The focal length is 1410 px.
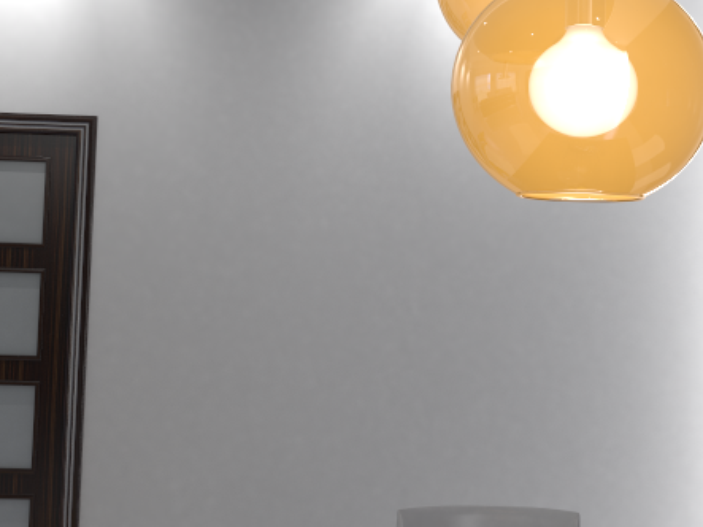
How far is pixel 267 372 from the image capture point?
18.9 feet

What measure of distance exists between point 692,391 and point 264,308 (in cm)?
178

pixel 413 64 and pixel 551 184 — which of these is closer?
pixel 551 184

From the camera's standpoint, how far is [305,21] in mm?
5775

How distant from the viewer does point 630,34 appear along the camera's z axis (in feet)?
5.62

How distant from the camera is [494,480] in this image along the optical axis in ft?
18.8

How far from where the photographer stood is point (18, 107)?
579 cm

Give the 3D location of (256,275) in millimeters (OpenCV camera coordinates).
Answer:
(-381, 47, 5760)

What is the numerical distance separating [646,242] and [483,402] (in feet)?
3.09

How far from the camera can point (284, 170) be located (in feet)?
18.9

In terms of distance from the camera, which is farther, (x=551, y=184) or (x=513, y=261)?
(x=513, y=261)

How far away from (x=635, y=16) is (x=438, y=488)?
418 centimetres

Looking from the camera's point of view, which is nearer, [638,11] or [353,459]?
[638,11]

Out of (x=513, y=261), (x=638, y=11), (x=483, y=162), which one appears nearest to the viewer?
(x=638, y=11)

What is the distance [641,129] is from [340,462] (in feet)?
13.6

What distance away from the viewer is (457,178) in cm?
575

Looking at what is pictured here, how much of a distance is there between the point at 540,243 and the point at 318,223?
91 centimetres

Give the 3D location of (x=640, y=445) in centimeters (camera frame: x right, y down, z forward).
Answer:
(118, 74, 571)

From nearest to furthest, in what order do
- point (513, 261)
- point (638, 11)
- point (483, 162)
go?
point (638, 11), point (483, 162), point (513, 261)

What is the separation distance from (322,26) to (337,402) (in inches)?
60.4

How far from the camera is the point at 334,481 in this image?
5.74m

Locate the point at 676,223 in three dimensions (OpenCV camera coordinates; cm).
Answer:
(134, -17, 572)

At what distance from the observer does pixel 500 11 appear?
1.79 metres
